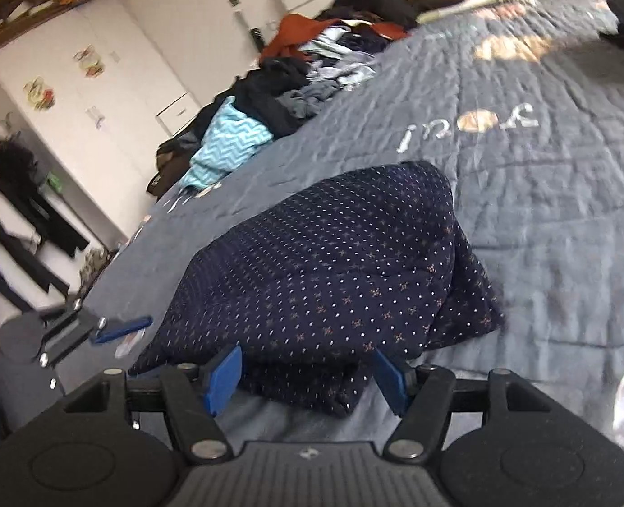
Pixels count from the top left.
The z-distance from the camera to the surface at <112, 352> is 42 cm.
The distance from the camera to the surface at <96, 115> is 160 cm.
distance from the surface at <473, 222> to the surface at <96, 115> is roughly 213 cm
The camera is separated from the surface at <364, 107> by 59 cm.
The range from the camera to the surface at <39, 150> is 138 cm.
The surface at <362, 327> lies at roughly 18 cm from the camera.
